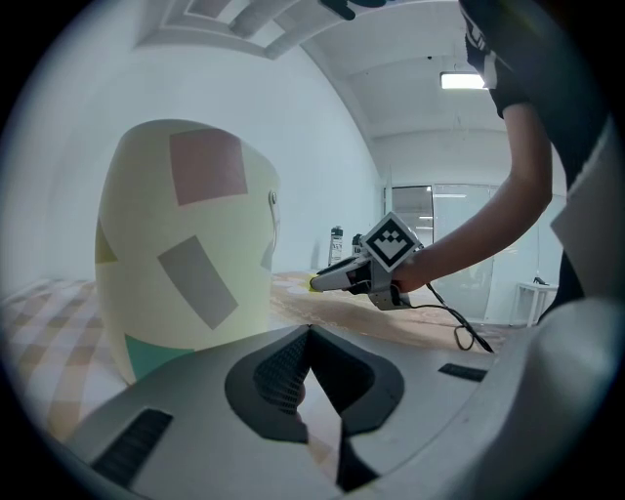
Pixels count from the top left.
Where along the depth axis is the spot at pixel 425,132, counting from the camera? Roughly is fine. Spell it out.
seventy-nine inches

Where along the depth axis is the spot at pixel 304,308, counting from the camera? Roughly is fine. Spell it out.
eleven inches

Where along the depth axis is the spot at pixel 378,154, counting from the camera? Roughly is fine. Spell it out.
one hundred one inches

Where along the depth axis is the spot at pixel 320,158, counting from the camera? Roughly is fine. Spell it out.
thirty-four inches

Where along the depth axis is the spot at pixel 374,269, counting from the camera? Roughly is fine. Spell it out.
eight inches

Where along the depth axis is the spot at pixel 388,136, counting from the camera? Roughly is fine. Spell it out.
ninety-five inches

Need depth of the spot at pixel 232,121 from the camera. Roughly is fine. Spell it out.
fifteen inches

